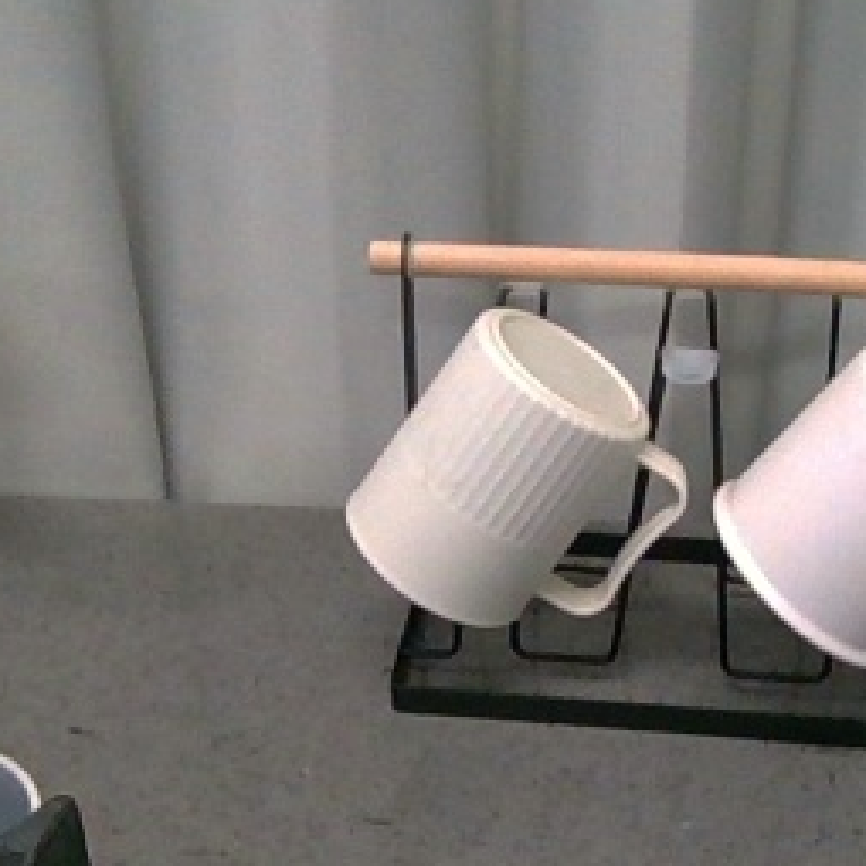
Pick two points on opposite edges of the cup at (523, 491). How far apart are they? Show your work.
Real span ~ 11.3 cm
Edge pixels: (435, 614), (612, 369)
Span in the image = sqrt((612 - 435)**2 + (614 - 369)**2) = 302 px
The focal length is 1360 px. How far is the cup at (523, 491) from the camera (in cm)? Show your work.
Distance from the camera = focal length * real span / span in the image = 1360 * 11.3 / 302 = 50.9 cm
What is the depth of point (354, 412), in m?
0.673
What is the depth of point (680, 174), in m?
0.602
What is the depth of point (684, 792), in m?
0.518
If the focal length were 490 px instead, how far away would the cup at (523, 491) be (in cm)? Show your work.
Distance from the camera = focal length * real span / span in the image = 490 * 11.3 / 302 = 18.3 cm
